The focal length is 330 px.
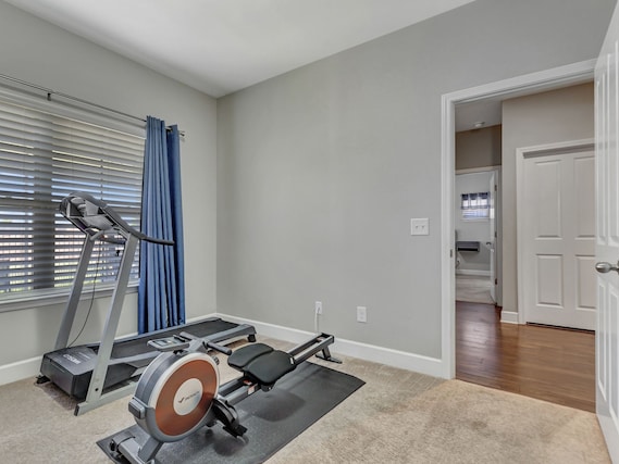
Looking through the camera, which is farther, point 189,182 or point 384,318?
point 189,182

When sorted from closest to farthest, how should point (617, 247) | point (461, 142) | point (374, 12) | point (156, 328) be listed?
1. point (617, 247)
2. point (374, 12)
3. point (156, 328)
4. point (461, 142)

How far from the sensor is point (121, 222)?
6.55ft

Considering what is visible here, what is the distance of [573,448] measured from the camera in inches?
65.1

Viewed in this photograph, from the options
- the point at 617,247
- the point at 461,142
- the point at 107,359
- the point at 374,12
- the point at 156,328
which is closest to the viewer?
the point at 617,247

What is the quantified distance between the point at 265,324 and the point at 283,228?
989 mm

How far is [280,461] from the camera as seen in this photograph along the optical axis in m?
1.50

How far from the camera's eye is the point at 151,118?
2.98m

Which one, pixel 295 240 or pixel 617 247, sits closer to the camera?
pixel 617 247

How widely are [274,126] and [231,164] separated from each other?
2.26 feet

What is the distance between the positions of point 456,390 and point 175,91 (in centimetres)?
356

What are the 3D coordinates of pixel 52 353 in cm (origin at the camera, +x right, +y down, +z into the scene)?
(-174, 82, 218)

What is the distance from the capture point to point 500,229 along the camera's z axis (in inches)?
188

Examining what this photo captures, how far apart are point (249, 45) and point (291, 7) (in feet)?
1.92

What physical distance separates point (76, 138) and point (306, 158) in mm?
1900

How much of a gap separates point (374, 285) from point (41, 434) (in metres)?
2.27

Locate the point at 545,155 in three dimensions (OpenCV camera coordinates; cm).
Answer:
(271, -88, 398)

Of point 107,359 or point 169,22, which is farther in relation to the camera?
point 169,22

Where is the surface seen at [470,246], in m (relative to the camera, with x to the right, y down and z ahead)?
(3.98, 0.35, 8.49)

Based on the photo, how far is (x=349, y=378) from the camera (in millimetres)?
2369

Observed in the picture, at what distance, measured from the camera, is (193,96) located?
3514 millimetres

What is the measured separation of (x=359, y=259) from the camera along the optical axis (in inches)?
111

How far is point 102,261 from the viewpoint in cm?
281
